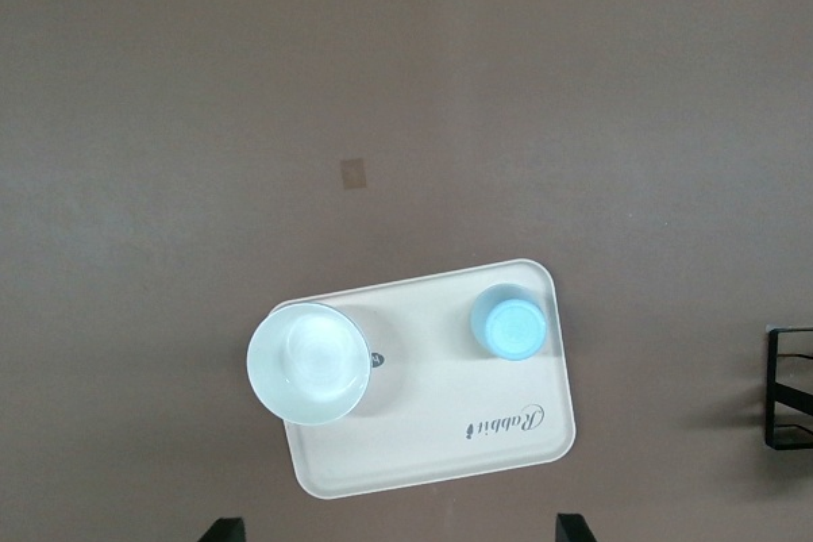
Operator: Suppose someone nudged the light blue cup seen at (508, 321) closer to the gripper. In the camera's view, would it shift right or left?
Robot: Left.
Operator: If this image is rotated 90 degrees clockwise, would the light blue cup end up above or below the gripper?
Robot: Below.
